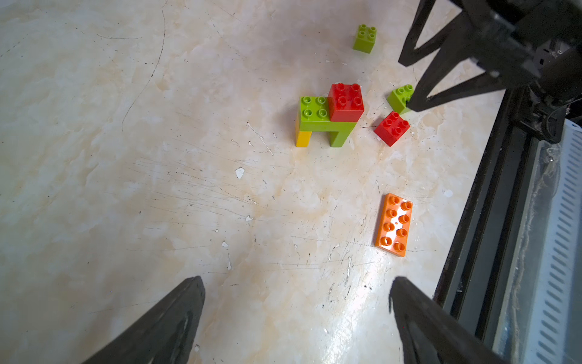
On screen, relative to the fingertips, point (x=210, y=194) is higher.
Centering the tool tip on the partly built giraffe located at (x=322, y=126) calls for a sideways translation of 3 centimeters right.
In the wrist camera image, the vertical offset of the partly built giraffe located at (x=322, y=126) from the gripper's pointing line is 3 centimeters up.
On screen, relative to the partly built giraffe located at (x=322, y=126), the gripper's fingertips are lower.
